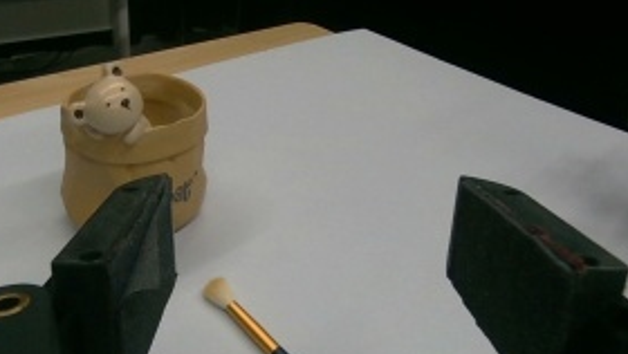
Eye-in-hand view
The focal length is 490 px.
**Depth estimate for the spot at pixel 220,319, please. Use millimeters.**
About 245 millimeters from the camera.

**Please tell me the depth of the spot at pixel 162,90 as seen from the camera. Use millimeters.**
I'd say 293 millimeters.

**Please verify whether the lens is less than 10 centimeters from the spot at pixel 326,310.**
no

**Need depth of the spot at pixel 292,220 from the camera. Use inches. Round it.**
The spot at pixel 292,220 sits about 13 inches away.

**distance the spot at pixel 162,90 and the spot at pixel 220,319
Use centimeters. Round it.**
Looks like 14 centimeters.

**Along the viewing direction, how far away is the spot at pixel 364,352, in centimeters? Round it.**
Around 25 centimeters.

